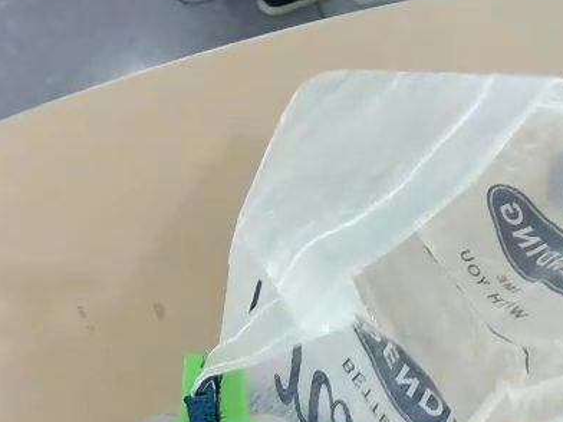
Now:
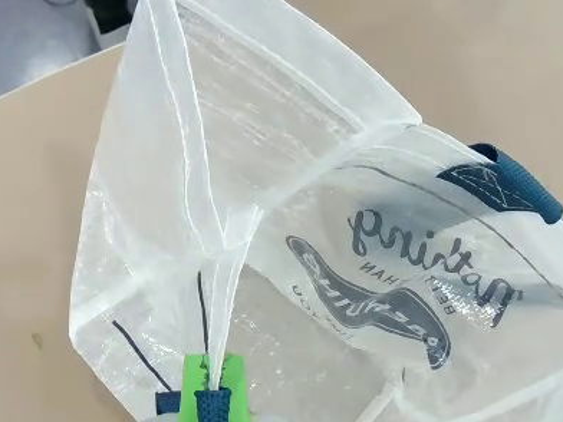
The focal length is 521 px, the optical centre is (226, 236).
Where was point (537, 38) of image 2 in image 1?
out of view
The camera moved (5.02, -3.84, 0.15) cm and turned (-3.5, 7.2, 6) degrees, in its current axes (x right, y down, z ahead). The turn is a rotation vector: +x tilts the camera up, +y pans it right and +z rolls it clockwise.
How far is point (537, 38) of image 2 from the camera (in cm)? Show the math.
In image 1: out of view, so can't triangulate
Estimated depth ≈ 51.4 cm
